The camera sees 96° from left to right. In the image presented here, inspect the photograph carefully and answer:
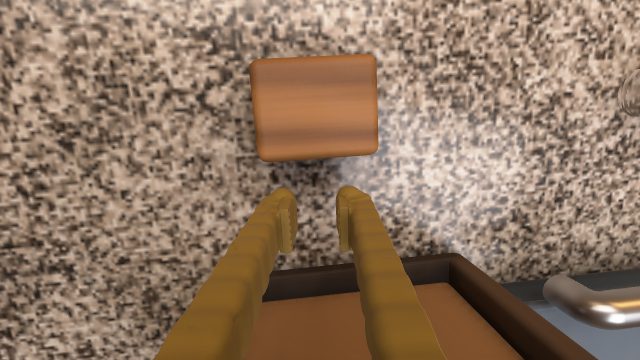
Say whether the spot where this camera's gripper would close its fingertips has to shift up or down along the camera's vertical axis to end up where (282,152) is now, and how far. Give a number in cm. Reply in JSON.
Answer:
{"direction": "up", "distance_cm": 4.9}

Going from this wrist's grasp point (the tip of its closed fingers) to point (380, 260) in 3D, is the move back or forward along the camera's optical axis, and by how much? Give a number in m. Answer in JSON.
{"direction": "back", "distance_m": 0.105}

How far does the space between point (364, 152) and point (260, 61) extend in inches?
4.18

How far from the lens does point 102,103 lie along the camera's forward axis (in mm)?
266

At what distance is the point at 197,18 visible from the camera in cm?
26.1

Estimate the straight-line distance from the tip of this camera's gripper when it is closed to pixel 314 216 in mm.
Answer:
72

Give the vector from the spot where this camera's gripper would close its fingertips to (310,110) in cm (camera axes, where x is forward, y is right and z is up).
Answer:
(-0.7, -0.5, 8.1)

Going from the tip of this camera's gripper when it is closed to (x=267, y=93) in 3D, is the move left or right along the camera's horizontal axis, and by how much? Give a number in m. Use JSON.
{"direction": "left", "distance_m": 0.037}

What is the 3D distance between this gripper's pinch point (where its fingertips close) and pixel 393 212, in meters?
0.11

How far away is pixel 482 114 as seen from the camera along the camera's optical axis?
30.0cm

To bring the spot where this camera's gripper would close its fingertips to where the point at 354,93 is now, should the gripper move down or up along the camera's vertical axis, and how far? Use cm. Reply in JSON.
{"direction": "up", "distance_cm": 9.4}

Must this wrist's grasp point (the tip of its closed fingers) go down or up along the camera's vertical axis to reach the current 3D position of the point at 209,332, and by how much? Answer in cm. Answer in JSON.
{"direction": "down", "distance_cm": 2.0}

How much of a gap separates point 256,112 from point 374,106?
3.63 inches

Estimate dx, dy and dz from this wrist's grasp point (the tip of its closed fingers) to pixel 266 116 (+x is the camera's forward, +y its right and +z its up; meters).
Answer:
(-0.009, -0.038, 0.076)

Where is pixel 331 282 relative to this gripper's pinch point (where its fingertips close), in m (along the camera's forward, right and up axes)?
(0.070, 0.015, -0.079)

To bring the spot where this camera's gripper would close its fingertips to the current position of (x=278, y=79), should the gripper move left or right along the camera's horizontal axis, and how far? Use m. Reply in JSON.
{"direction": "left", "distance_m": 0.028}

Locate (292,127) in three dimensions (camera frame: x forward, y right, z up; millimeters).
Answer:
(227, -21, 41)

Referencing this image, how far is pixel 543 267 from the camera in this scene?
339mm

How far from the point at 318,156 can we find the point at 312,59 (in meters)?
0.07

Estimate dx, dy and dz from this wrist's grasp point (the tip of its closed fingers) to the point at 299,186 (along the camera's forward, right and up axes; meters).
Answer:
(0.064, -0.018, 0.020)
